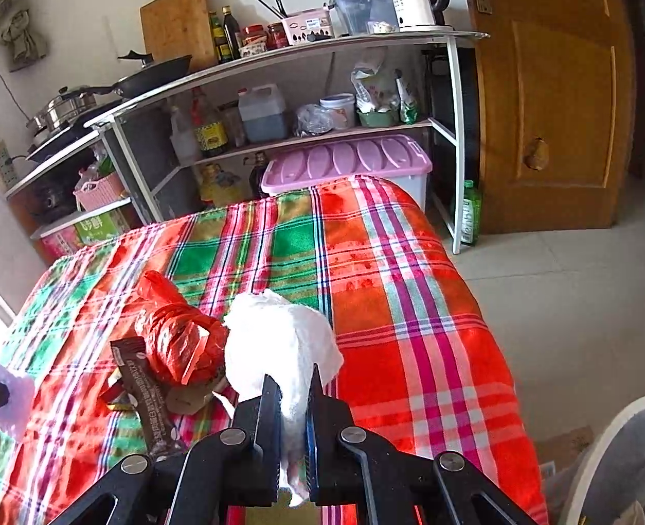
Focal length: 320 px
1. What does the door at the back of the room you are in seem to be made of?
It seems to be made of wood.
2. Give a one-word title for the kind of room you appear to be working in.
Kitchen
3. Depth estimate for the brown wrapper at (146,392), please.
From the viewpoint of this photo, the brown wrapper at (146,392) is 16.6 cm away.
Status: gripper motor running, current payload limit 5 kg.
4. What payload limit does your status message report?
5 kg
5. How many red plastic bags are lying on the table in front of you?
One red bag
